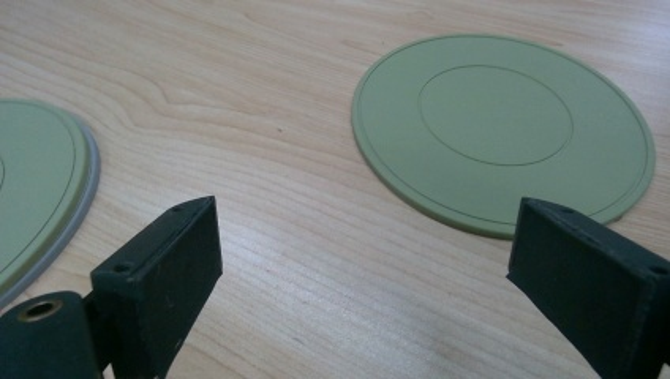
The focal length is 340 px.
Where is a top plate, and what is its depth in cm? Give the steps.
Location: (493, 123)
Edges: (353, 108), (652, 167)
Size in the image = √((652 - 353)² + (167 - 108)²) = 305 px
True size ≈ 15.4 cm
Depth = focal length × true size / size in the image = 340 × 15.4 / 305 = 17.2 cm
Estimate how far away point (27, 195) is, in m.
0.169
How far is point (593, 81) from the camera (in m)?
0.206
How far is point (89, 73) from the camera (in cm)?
24.3
